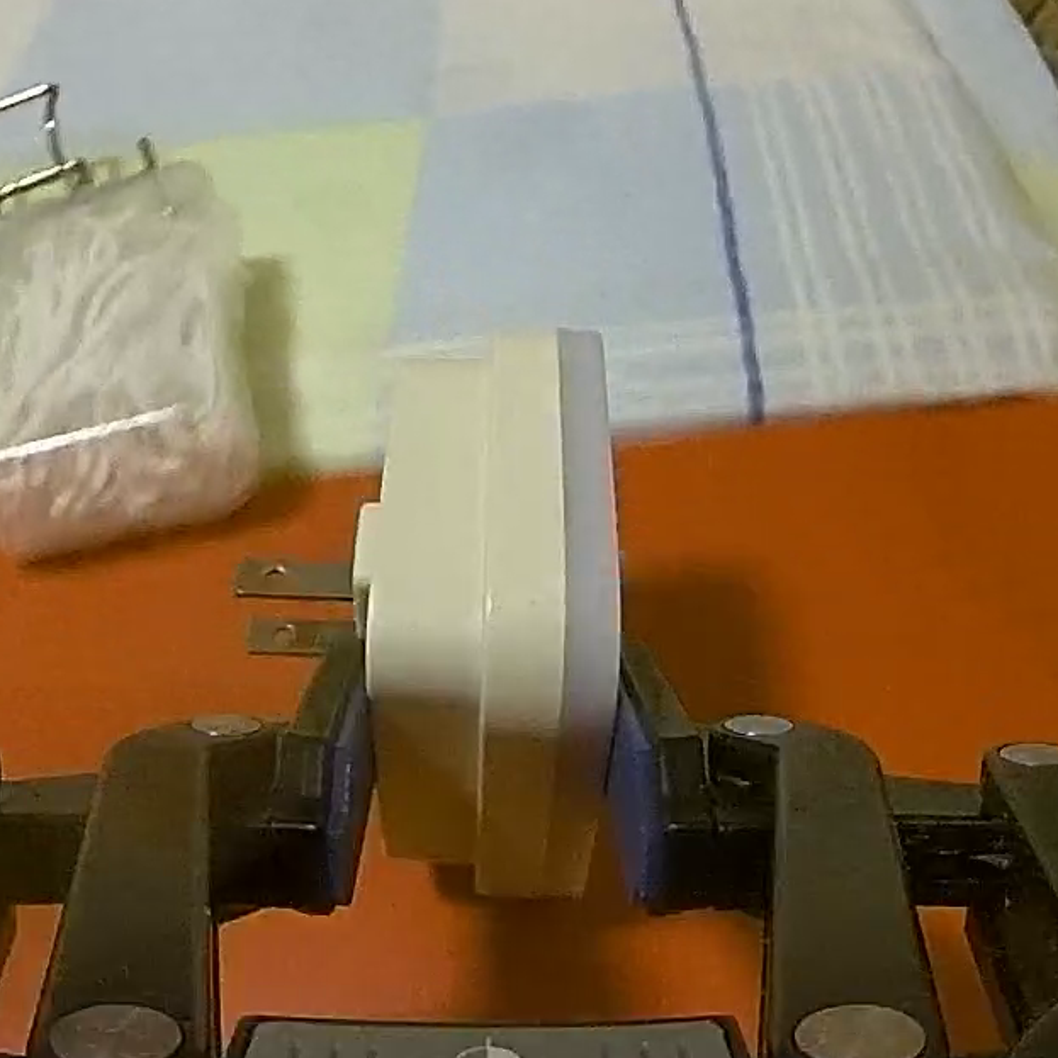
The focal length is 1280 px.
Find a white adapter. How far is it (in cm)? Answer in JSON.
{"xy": [500, 603], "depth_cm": 12.2}
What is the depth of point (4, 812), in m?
0.088
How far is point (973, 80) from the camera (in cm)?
34.2
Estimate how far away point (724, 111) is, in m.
0.330
